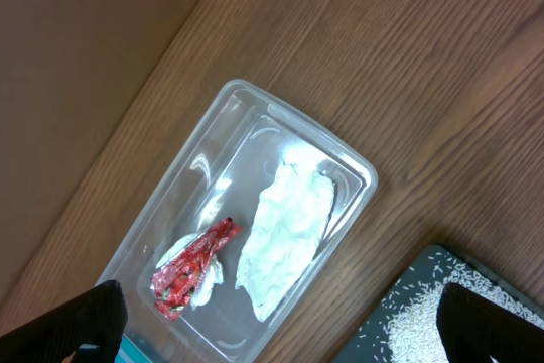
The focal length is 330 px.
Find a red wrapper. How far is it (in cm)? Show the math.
Pixel: (176, 281)
Edges: (156, 307), (225, 219)
Apparent size = √((225 − 156)² + (307 − 219)²) = 112 px
True size ≈ 13.3 cm
Depth = focal length × true size / apparent size = 330 × 13.3 / 112 = 39.2 cm
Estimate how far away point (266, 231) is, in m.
0.411
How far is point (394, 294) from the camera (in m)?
0.376
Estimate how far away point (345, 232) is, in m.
0.392
